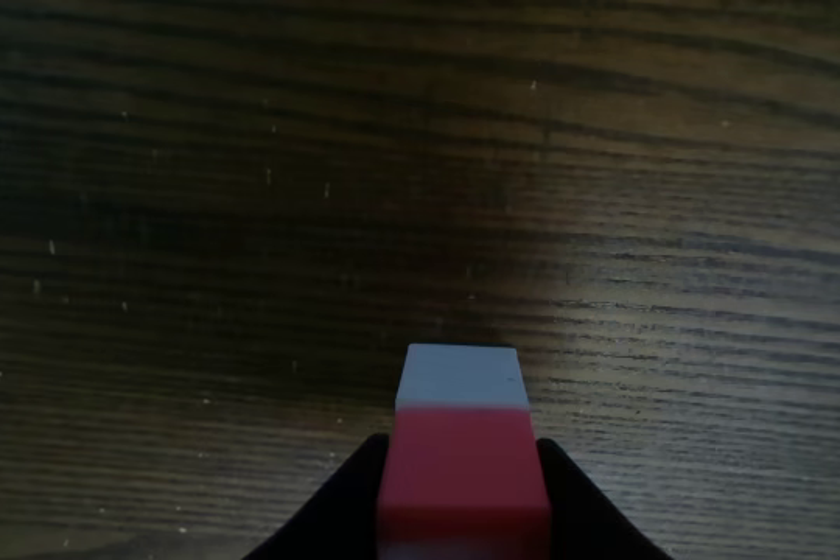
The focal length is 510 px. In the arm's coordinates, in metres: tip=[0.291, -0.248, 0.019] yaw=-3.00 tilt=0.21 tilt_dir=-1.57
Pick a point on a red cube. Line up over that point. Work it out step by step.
Red cube: pixel (455, 486)
Where the gripper would land: (456, 395)
Gap right in the picture ≈ -0.001 m
Gap up in the picture ≈ 0.014 m (as if seen from straight overhead; perspective puts the point's pixel below the landing spot)
Picture right, in the arm's axes = (cos(yaw), sin(yaw)) = (cos(-3.00), sin(-3.00)) = (-0.990, -0.141)
Picture up, in the arm's axes = (-sin(yaw), cos(yaw)) = (0.141, -0.990)
Move = gap right · picture right + gap up · picture up = -0.001 · (-0.990, -0.141) + 0.014 · (0.141, -0.990) = (0.003, -0.014) m
Target = tip + move = (0.291, -0.248) + (0.003, -0.014) = (0.294, -0.262) m
Length of the move = √(0.003² + (-0.014)²) = 0.014 m
Lined up already (within 0.02 m)? 0.014 < 0.02, so yes
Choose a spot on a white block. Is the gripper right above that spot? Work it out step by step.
White block: pixel (459, 378)
Where the gripper would land: (456, 395)
Gap right in the picture ≈ 0.000 m
Gap up in the picture ≈ 0.014 m
Picture right, in the arm's axes = (cos(yaw), sin(yaw)) = (cos(-3.00), sin(-3.00)) = (-0.990, -0.141)
Picture up, in the arm's axes = (-sin(yaw), cos(yaw)) = (0.141, -0.990)
Move = gap right · picture right + gap up · picture up = 0.000 · (-0.990, -0.141) + 0.014 · (0.141, -0.990) = (0.002, -0.014) m
Target = tip + move = (0.291, -0.248) + (0.002, -0.014) = (0.293, -0.262) m
Length of the move = √(0.002² + (-0.014)²) = 0.014 m
Lined up (within 0.02 m)? 0.014 < 0.02, so yes
